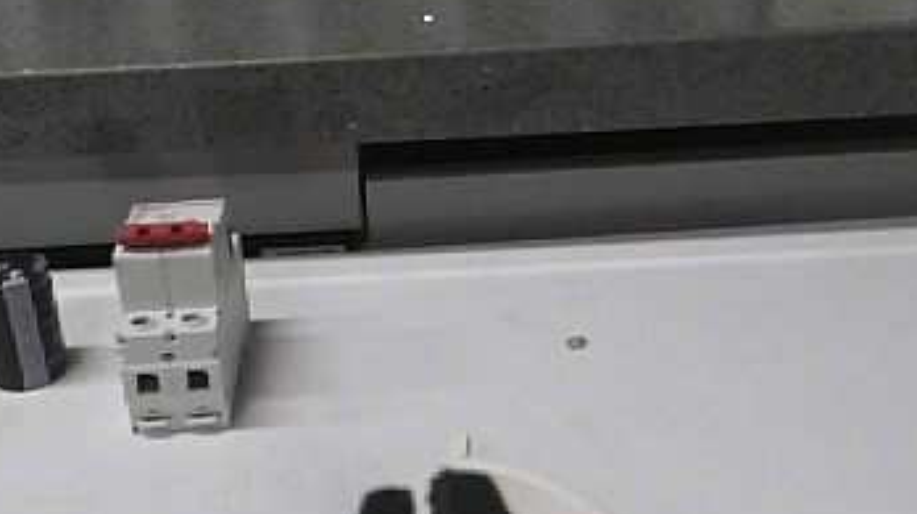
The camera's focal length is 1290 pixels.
Operator: In the camera's image, would moving the breaker straight to the right head it toward the dark cylinder at pixel (x=11, y=291)? Return JSON.
Robot: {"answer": "no"}
Operator: From the camera's view, does putting your hand on the right side of the breaker and pushing move the breaker toward the dark cylinder at pixel (x=11, y=291)? Return JSON.
Robot: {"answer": "yes"}
